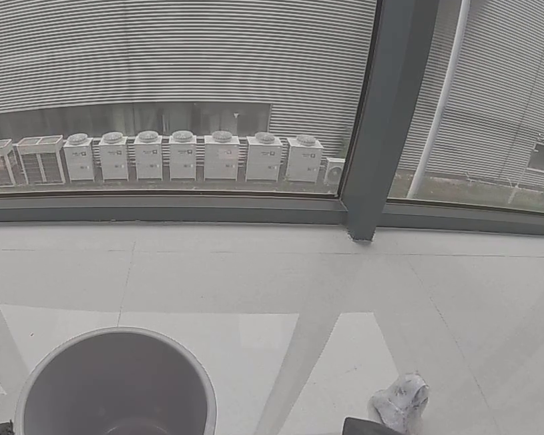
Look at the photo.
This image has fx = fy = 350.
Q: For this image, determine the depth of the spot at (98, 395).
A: It's about 26.7 centimeters away.
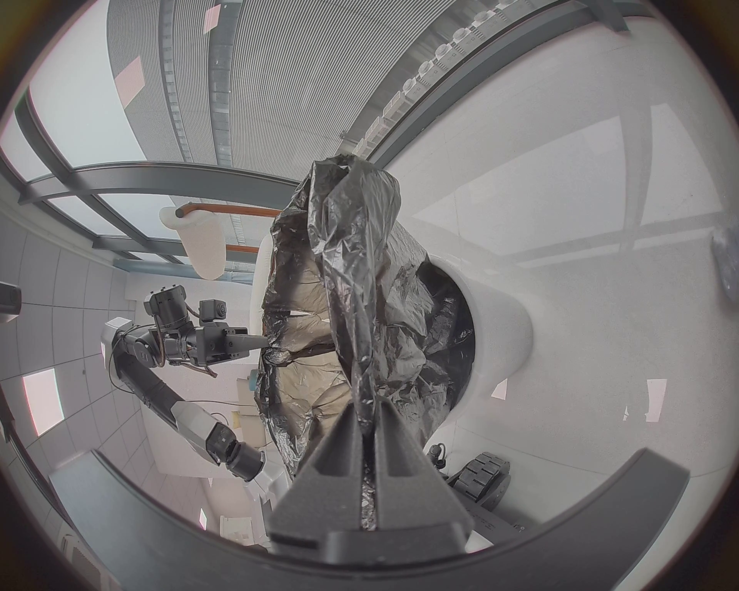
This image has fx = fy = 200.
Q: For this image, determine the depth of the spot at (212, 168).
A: It's about 78.1 centimeters away.
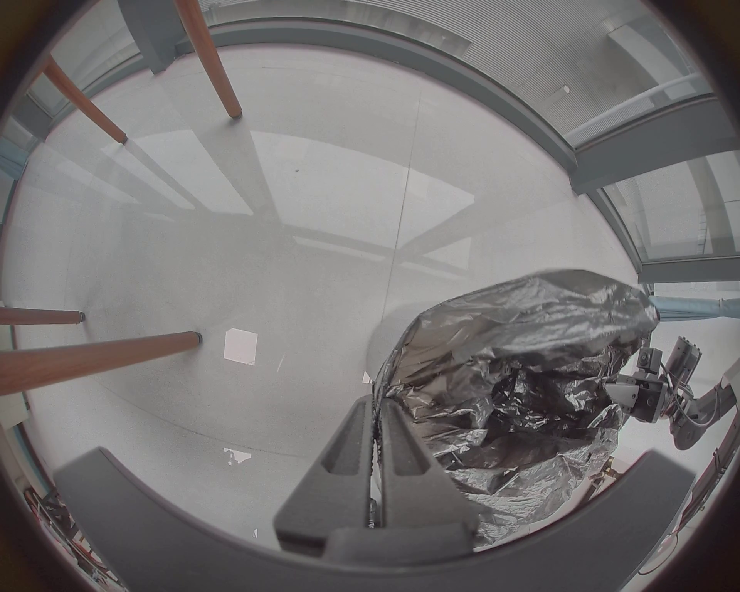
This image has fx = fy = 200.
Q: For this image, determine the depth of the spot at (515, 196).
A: It's about 37.8 centimeters away.
